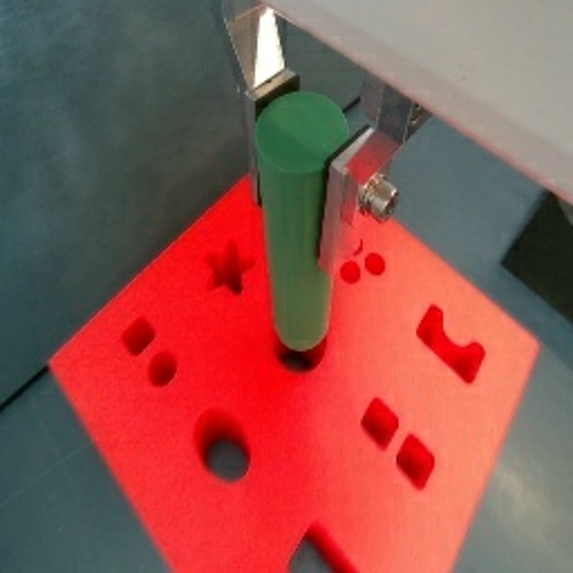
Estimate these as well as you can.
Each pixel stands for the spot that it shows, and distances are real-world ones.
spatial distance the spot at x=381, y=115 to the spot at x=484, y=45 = 0.041 m.
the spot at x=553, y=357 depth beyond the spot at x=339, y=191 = 0.179 m.
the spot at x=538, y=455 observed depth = 0.254 m.
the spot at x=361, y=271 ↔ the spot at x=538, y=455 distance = 0.165 m.
